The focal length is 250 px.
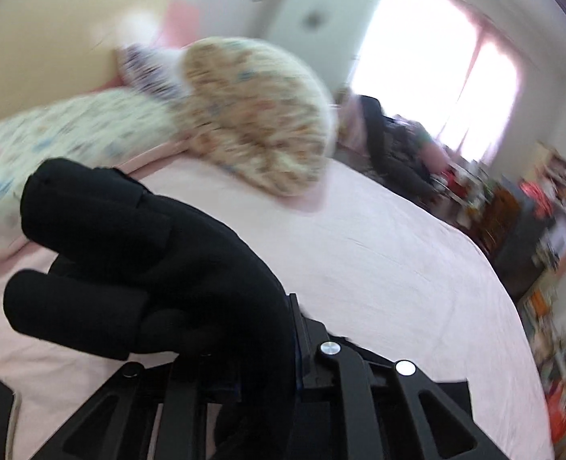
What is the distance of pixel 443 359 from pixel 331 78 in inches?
91.94

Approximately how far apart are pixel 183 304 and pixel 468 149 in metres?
2.88

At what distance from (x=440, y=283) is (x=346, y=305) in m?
0.43

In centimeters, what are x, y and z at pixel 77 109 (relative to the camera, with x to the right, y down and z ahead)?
(-49.6, -30.7, 39.6)

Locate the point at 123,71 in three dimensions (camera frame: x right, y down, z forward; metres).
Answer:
(-0.570, -0.593, 0.628)

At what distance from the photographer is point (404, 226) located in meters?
0.88

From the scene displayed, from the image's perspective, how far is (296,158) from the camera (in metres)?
0.60

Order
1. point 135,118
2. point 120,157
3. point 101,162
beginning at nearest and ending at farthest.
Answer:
point 101,162
point 120,157
point 135,118

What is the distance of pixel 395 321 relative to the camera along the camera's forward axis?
1.420 ft

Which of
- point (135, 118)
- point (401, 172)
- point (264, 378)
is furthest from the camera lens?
point (401, 172)

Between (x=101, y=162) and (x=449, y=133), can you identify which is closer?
(x=101, y=162)

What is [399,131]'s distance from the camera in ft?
4.65

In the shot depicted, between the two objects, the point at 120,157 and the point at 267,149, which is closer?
the point at 120,157

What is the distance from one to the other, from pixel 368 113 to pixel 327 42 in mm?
1004

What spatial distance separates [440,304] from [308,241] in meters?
0.41

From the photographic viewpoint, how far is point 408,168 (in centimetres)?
151.3

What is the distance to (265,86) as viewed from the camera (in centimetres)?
54.2

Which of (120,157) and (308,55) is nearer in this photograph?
(120,157)

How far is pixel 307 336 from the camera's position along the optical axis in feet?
0.28

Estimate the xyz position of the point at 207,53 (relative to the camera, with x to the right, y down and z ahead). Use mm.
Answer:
(-185, -463, 503)

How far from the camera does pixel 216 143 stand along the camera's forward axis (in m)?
0.62

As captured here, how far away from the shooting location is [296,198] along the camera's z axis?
68.6 centimetres

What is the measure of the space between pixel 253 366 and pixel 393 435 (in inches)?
1.98
